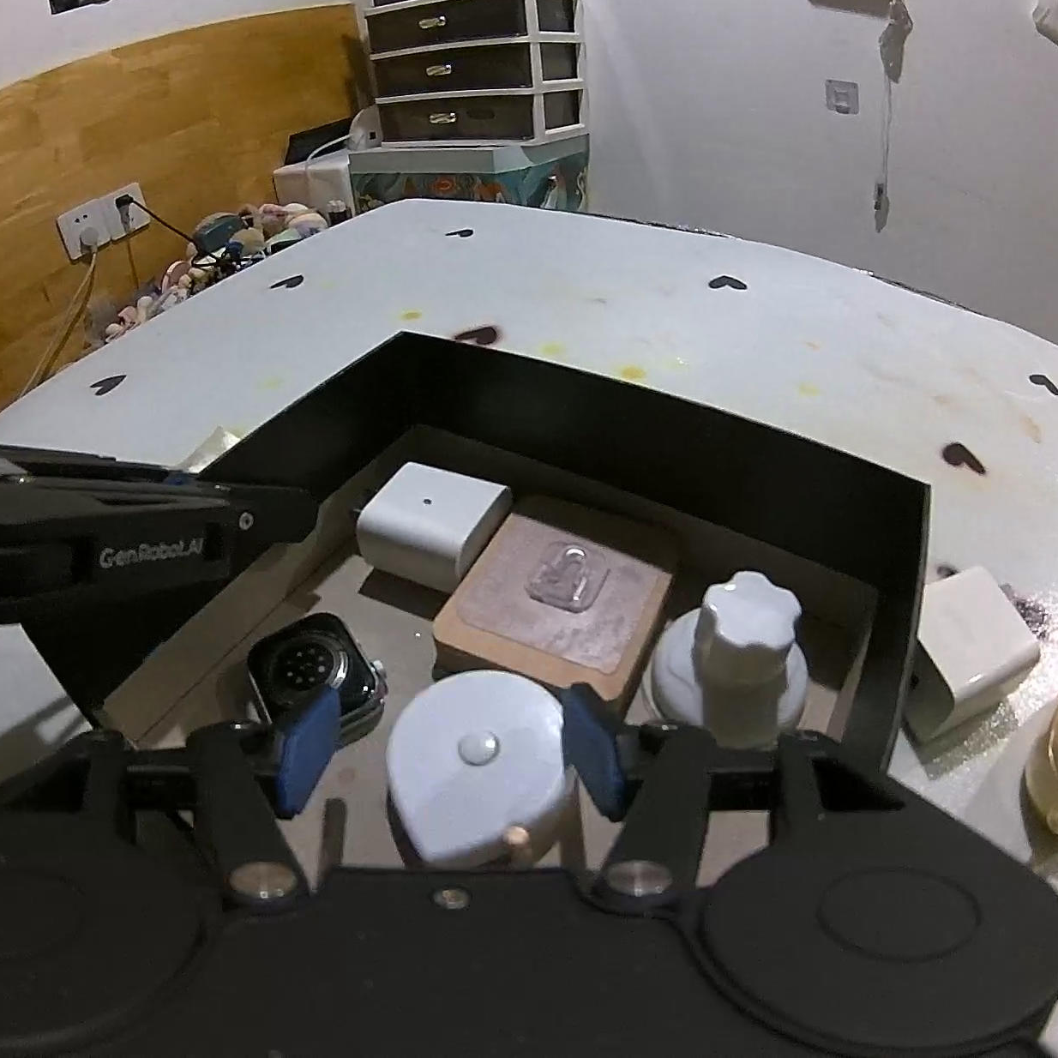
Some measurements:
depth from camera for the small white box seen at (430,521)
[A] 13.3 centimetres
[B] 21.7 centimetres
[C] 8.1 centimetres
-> [B] 21.7 centimetres
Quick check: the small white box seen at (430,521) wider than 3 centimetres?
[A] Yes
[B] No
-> [A] Yes
